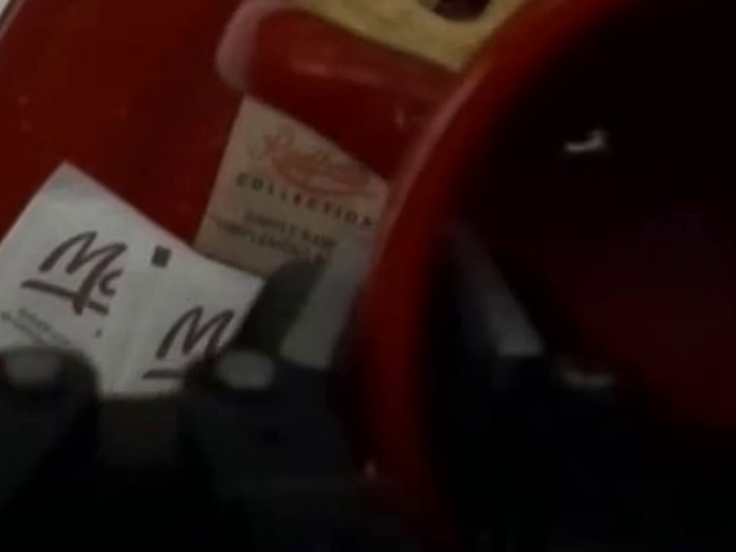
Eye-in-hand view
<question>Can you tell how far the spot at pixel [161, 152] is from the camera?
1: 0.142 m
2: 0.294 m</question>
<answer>2</answer>
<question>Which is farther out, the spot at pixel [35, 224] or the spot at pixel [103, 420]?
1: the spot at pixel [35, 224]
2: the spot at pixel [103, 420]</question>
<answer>1</answer>
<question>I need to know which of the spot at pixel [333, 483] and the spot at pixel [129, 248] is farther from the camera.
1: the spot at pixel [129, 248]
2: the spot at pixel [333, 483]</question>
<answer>1</answer>
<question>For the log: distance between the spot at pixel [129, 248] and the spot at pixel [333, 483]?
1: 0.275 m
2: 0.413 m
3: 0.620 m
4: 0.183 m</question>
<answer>4</answer>
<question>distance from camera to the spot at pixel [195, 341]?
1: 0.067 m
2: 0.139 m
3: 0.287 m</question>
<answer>3</answer>
